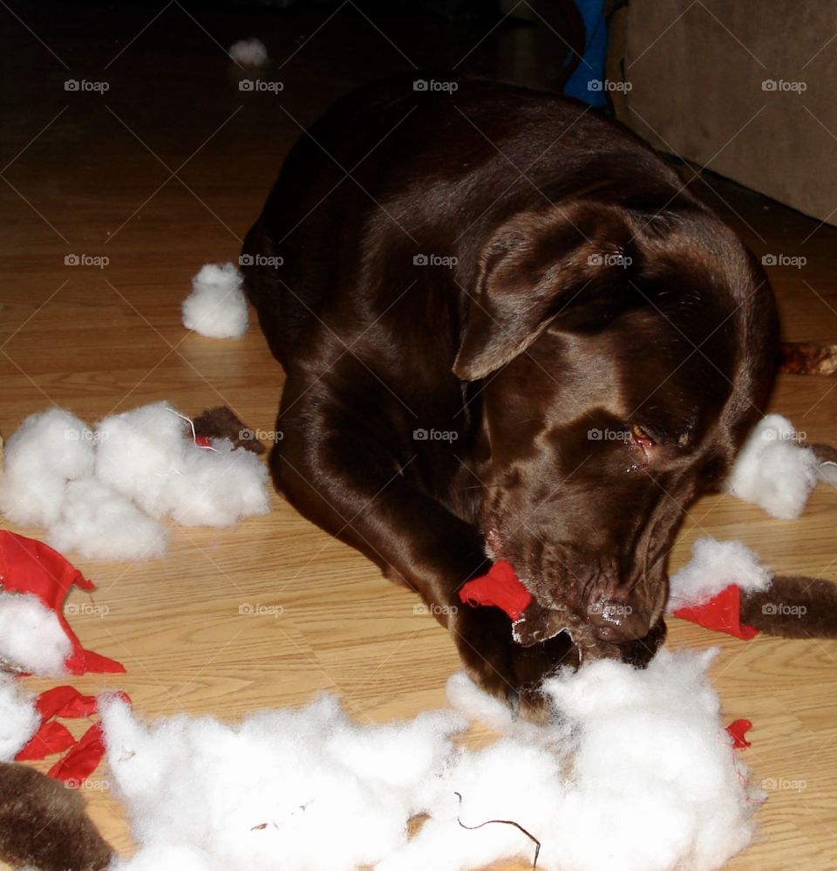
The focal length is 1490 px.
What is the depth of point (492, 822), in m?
0.788
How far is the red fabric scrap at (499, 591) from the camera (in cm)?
92.6
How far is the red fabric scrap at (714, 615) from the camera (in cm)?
98.2
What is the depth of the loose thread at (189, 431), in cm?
109.5
